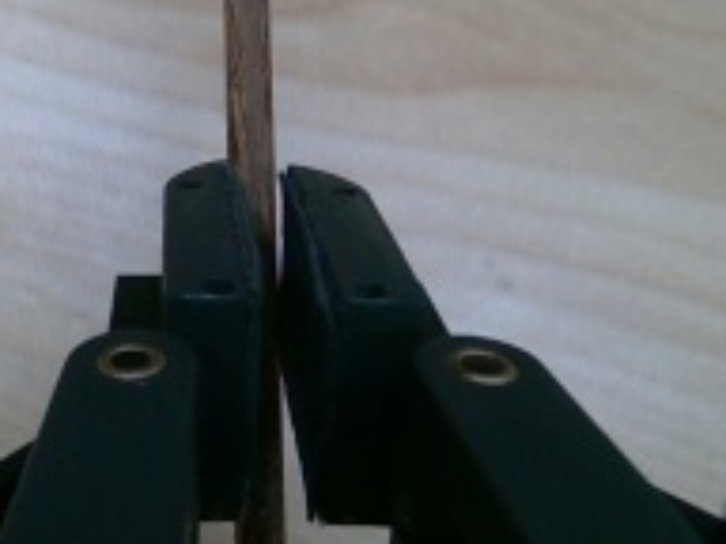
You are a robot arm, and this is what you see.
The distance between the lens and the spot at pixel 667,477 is 162 mm.
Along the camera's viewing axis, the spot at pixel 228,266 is 81 mm out.
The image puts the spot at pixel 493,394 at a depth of 72 mm.
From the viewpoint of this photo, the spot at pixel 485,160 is 174 mm away.
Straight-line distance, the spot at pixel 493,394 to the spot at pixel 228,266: 27 mm.
